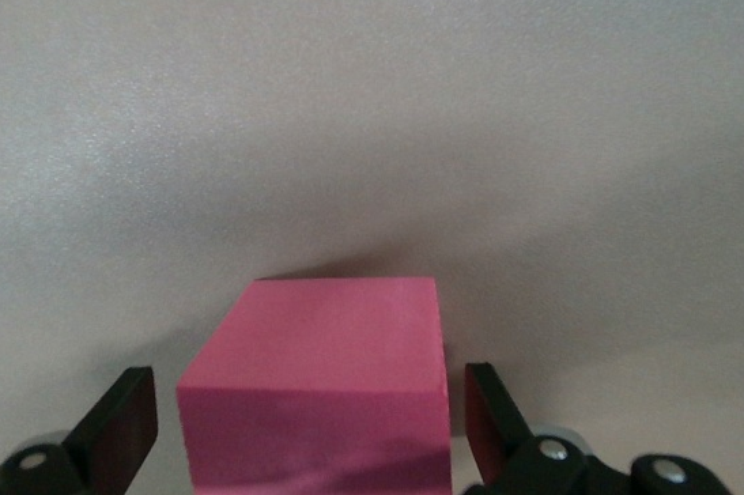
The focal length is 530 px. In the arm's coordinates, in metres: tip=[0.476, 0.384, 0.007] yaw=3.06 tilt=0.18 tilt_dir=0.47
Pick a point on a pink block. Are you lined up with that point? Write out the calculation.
Pink block: at (313, 397)
Where the gripper would land: (311, 373)
Error right in the image ≈ 0.012 m
Error up in the image ≈ 0.025 m, after correcting for the viewing angle (in raw pixels, the point is below the landing spot)
Image right, in the arm's axes = (cos(yaw), sin(yaw)) = (cos(3.06), sin(3.06)) = (-0.997, 0.082)
Image up, in the arm's axes = (-sin(yaw), cos(yaw)) = (-0.082, -0.997)
Move = error right × image right + error up × image up = 0.012 × (-0.997, 0.082) + 0.025 × (-0.082, -0.997) = (-0.014, -0.024) m
Goal = tip + move = (0.476, 0.384) + (-0.014, -0.024) = (0.462, 0.360) m
Distance to move = √((-0.014)² + (-0.024)²) = 0.028 m
Lined up (within 0.02 m)? 0.028 ≥ 0.02, so no
